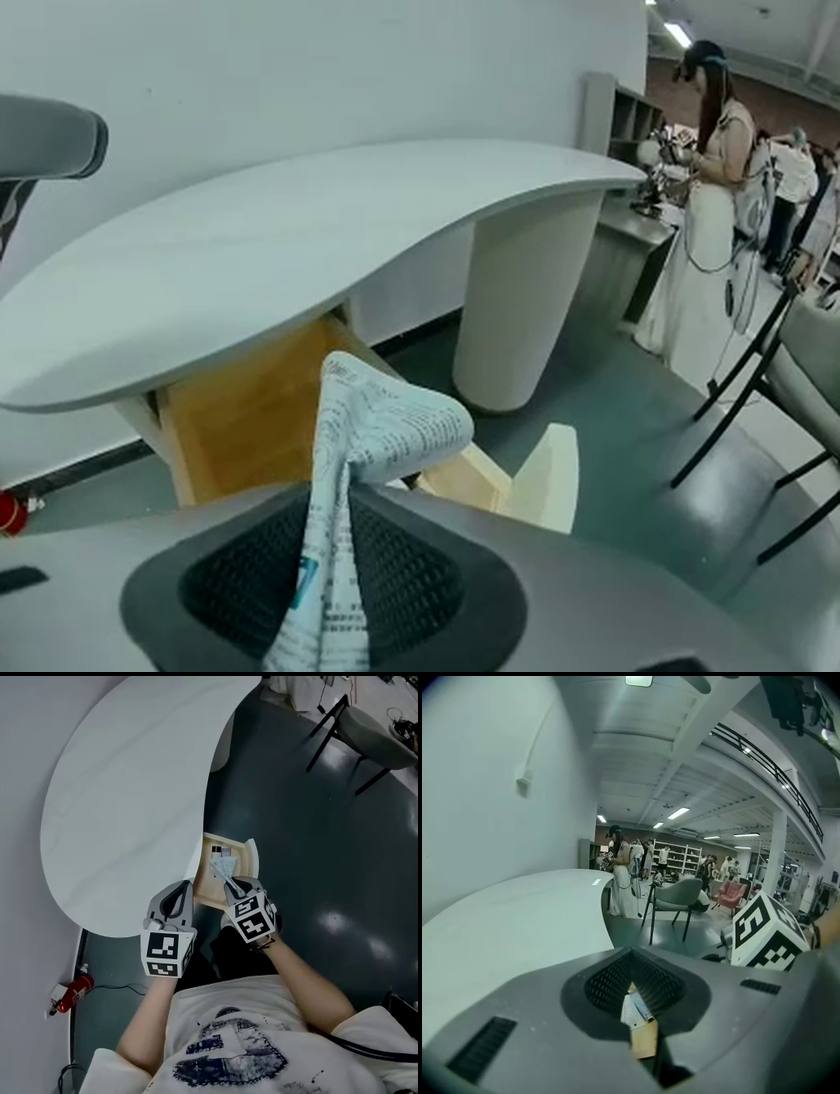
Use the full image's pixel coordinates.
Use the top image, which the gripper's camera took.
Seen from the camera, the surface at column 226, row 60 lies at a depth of four hundred eighteen millimetres.
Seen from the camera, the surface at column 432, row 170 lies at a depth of four hundred forty millimetres.
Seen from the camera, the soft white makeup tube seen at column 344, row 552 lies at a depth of ninety-five millimetres.
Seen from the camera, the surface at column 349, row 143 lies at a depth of six hundred ninety-four millimetres.
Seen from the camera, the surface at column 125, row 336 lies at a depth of one hundred thirty-seven millimetres.
